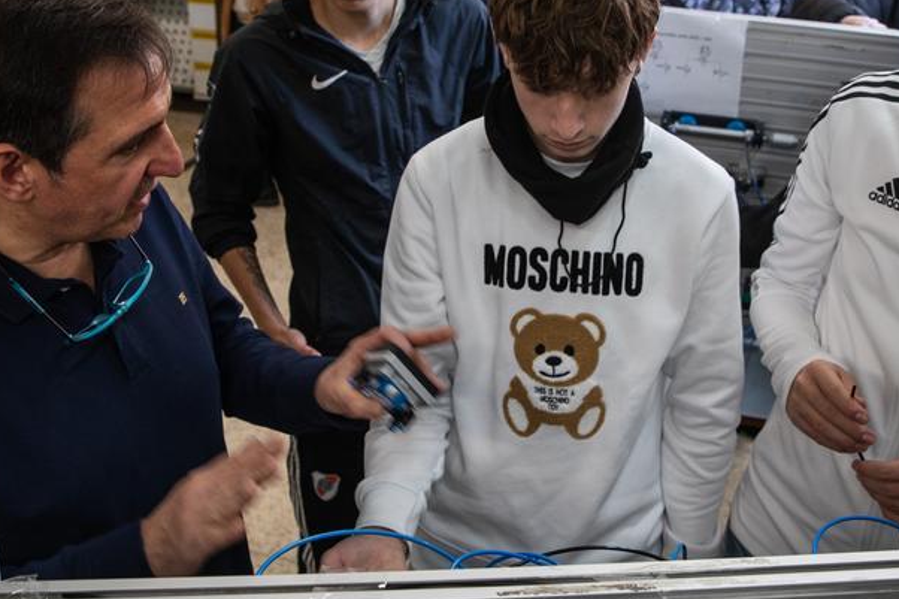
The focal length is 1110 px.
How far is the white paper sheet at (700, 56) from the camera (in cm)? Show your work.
Edges: (693, 10), (693, 115)
Physical size ≈ 23.1 cm
Size in the image = 115 - 10 = 105 px
Depth = focal length * physical size / size in the image = 1110 * 23.1 / 105 = 244.2 cm
